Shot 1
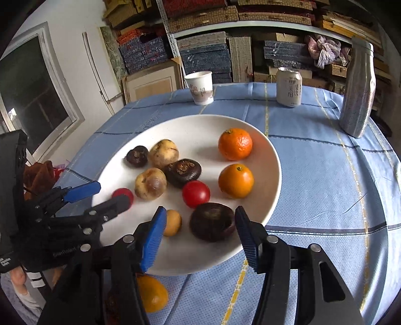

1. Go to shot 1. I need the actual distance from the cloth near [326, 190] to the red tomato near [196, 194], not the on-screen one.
Best guess: 6.6 inches.
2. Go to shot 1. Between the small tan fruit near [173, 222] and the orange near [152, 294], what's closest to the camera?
Pretty sure it's the orange.
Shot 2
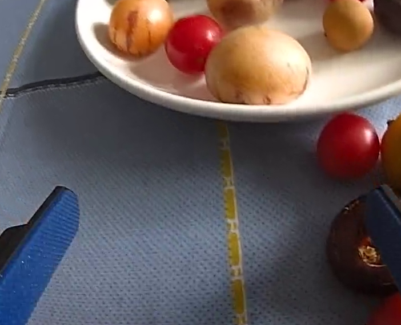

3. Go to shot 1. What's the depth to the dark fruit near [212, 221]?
Somewhere near 5.2 inches.
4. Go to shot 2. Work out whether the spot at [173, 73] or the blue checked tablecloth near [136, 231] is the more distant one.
The spot at [173, 73] lies farther out.
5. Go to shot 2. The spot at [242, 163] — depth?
Estimated at 6.4 inches.
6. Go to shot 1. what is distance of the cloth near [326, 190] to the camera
Roughly 6.0 inches from the viewpoint.
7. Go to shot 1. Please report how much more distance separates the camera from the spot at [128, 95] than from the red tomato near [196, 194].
About 43.2 inches.
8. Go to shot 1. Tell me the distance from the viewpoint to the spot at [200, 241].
I'd estimate 5.6 inches.
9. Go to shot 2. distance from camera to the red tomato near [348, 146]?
Approximately 5.1 inches.
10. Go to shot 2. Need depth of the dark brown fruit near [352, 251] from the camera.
4.5 inches from the camera.
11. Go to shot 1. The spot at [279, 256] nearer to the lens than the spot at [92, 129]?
yes
